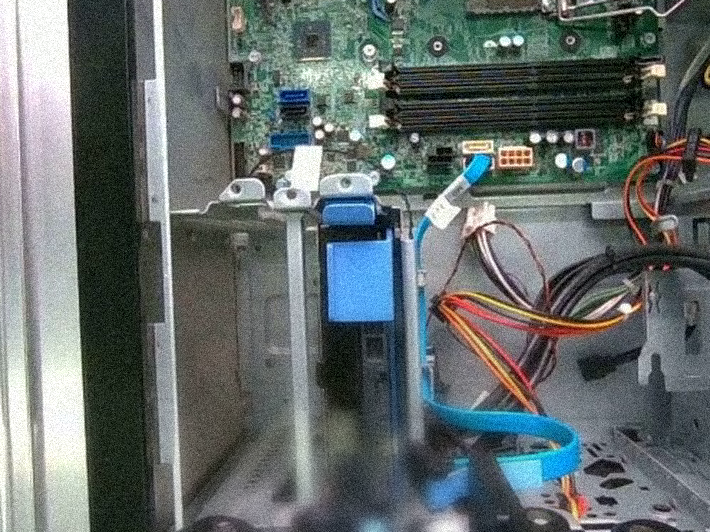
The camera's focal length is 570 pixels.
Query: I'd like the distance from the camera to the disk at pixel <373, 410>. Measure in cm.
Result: Its depth is about 19.1cm.
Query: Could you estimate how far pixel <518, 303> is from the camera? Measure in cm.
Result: Depth: 29.9cm.
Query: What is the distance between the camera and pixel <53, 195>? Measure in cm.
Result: Approximately 35.9cm.
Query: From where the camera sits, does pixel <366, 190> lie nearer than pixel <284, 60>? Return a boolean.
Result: true
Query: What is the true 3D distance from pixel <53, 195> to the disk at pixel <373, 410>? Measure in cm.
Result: They're about 27.3cm apart.
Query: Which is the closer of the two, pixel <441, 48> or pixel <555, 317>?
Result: Closer: pixel <555, 317>
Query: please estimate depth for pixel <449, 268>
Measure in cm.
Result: That's 33.0cm.
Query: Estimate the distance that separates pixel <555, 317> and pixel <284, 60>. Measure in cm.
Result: Somewhere around 20.5cm.
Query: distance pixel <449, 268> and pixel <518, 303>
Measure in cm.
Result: approx 4.8cm
